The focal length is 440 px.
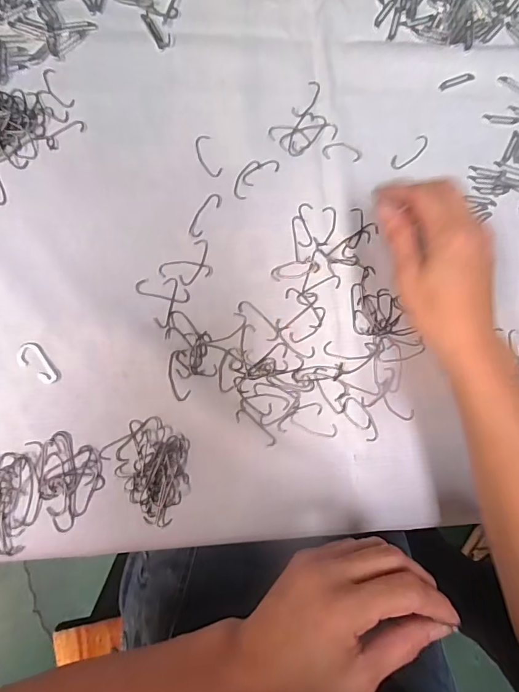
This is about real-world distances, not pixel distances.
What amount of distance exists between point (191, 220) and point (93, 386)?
0.512 feet

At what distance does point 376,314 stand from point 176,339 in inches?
6.62

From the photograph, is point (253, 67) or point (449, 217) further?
point (253, 67)

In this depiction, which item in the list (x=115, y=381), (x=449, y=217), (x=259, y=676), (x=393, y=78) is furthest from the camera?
(x=393, y=78)

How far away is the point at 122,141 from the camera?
0.362 meters

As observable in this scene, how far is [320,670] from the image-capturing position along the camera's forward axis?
0.711 feet

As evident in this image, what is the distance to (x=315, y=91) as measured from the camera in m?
0.378

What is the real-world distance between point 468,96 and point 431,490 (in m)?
0.347

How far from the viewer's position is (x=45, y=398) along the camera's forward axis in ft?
1.110

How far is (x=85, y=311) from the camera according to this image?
34.7 centimetres

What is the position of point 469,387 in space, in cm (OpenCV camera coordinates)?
(13.4, 2.6, 27.9)

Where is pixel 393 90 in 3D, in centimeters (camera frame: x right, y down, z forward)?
(11.7, -22.3, 38.2)

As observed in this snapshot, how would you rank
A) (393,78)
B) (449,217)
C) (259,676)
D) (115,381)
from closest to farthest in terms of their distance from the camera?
1. (259,676)
2. (449,217)
3. (115,381)
4. (393,78)

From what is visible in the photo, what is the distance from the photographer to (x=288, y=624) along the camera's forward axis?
22.8 centimetres

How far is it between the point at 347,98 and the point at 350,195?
0.280ft

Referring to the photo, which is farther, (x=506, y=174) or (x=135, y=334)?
(x=506, y=174)

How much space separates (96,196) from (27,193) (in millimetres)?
54

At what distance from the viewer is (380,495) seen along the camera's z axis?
355mm

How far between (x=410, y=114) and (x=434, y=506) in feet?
1.104

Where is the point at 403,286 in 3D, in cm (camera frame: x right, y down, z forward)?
(9.7, -4.0, 29.5)

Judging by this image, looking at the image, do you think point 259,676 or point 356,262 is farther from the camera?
point 356,262

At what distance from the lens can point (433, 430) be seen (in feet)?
1.204

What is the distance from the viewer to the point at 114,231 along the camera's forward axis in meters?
0.355
